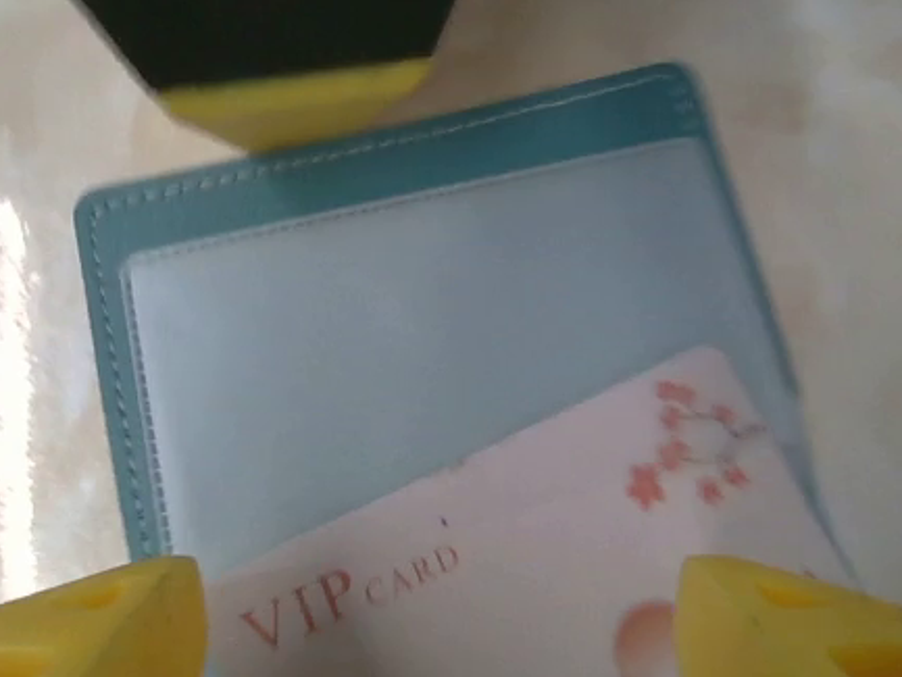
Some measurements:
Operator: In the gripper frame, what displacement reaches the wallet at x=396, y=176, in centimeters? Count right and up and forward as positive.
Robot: -0.7, 2.9, 6.6
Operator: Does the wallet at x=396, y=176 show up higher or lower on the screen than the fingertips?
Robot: Higher.
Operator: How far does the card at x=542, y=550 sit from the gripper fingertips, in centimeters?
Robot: 3.7
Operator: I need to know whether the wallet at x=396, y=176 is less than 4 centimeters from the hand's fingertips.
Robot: No.
